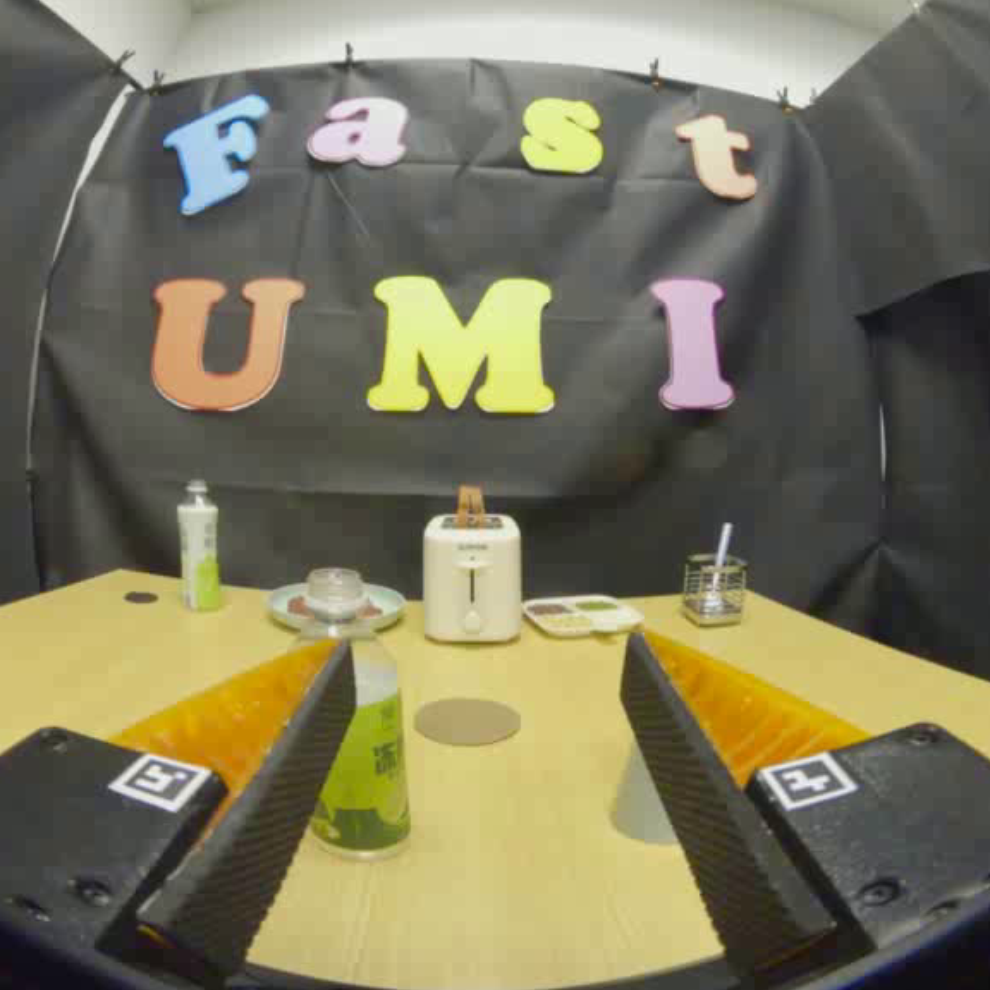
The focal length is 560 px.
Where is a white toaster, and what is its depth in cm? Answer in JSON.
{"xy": [471, 576], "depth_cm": 63.8}
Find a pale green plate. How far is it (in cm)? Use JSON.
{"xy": [385, 602], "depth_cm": 74.1}
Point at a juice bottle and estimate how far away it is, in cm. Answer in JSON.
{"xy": [365, 748], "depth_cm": 19.8}
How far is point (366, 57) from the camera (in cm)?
105.3
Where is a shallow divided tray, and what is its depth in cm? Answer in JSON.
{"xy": [583, 616], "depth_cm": 70.7}
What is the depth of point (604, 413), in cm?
98.7
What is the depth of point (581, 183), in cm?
104.5
